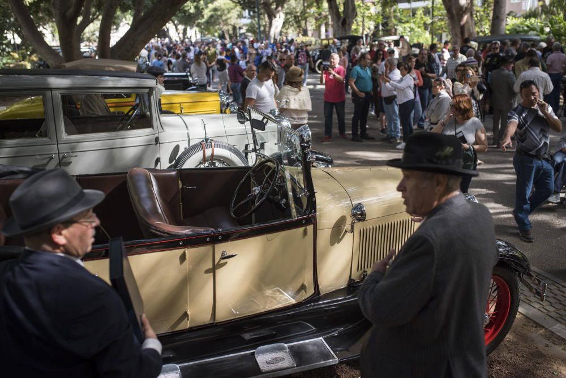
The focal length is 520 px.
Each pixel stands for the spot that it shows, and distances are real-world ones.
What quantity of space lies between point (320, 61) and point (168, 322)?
12952 mm

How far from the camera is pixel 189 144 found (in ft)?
22.0

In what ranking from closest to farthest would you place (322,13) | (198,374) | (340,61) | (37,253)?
(37,253) < (198,374) < (340,61) < (322,13)

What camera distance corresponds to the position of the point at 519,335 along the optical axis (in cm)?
398

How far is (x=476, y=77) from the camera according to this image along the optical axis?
9.00 meters

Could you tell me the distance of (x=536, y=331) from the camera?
4.02 meters

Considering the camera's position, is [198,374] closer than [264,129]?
Yes

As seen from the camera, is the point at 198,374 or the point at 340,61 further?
the point at 340,61

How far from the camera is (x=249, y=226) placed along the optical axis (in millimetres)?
3266

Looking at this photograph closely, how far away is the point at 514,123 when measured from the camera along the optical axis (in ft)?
18.4

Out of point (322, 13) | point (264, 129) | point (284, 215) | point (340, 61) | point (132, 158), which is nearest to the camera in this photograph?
point (284, 215)

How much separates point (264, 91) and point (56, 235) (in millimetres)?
6870

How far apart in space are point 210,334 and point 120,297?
1.62m

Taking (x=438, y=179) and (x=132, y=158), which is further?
(x=132, y=158)

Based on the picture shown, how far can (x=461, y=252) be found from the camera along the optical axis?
1858 mm

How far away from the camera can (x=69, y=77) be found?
5.73 metres

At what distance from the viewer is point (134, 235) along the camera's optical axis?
4184 millimetres

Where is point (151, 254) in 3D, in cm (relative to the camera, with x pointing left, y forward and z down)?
(77, 305, 38)

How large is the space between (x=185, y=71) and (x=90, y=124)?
619 inches

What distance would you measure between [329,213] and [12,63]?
25923mm

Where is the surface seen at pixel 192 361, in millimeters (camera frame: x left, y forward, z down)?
(546, 3137, 1036)

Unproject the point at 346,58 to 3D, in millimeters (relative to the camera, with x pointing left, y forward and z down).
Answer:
(-2240, 18359, -4609)

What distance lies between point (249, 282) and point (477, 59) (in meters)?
12.6
